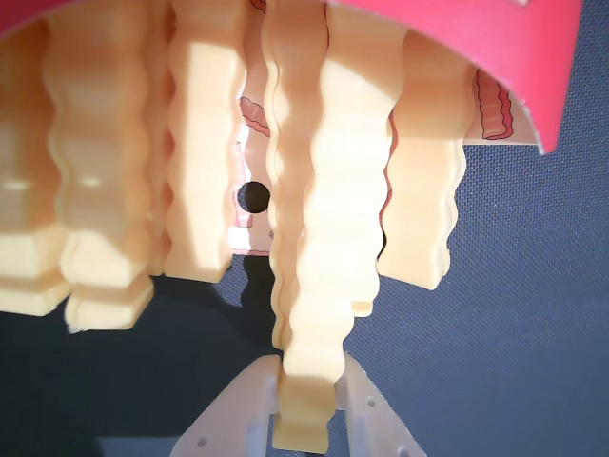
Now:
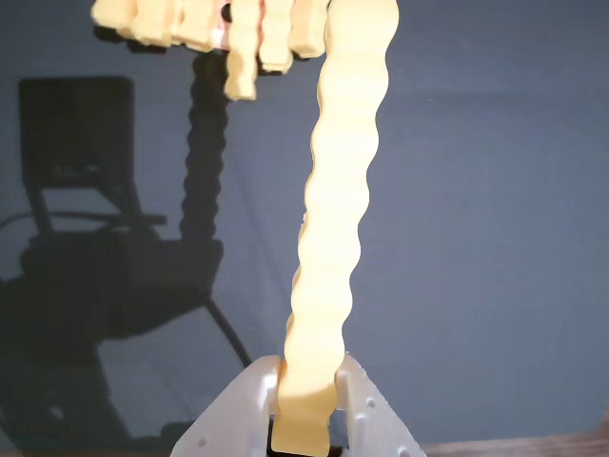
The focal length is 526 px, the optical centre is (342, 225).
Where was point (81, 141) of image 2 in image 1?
[87, 372]
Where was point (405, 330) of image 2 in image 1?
out of view
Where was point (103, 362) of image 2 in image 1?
out of view
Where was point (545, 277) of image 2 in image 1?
out of view
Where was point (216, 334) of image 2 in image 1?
out of view
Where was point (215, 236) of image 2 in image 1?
out of view
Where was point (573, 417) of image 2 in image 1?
out of view
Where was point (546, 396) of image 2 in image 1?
out of view
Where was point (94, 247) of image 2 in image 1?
out of view
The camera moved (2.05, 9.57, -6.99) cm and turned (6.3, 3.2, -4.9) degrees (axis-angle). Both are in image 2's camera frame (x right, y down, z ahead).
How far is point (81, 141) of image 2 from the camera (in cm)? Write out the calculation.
Match in image 1: (87, 372)
Lens distortion: too large to triangulate
Depth ≈ 20.8 cm
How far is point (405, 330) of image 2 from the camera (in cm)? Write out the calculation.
Match in image 1: out of view, so can't triangulate
Depth ≈ 22.3 cm
